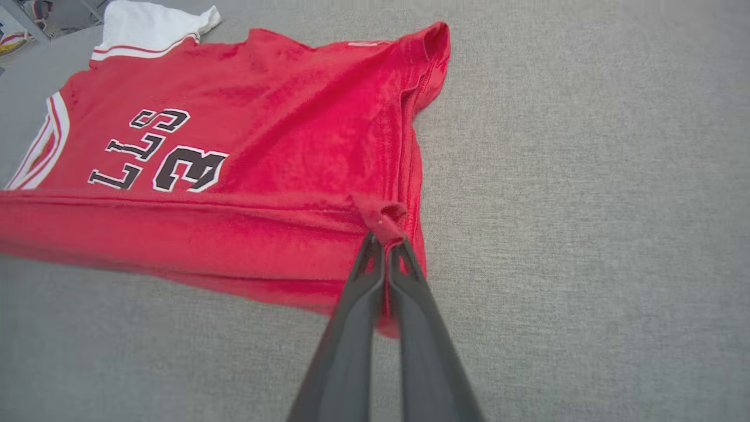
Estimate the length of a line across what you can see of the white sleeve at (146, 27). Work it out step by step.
Real size ≈ 13.1 cm
Edge pixels: (103, 30), (217, 23)
Size in the image = √((217 − 103)² + (30 − 23)²) = 114 px
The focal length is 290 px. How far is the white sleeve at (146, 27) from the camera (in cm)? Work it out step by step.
Distance from the camera = focal length × real size / size in the image = 290 × 13.1 / 114 = 33.3 cm
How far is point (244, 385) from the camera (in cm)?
17.7
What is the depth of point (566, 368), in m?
0.149
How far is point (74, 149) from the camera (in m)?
0.272
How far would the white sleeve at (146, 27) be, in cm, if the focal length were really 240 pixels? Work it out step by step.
Distance from the camera = focal length × real size / size in the image = 240 × 13.1 / 114 = 27.6 cm
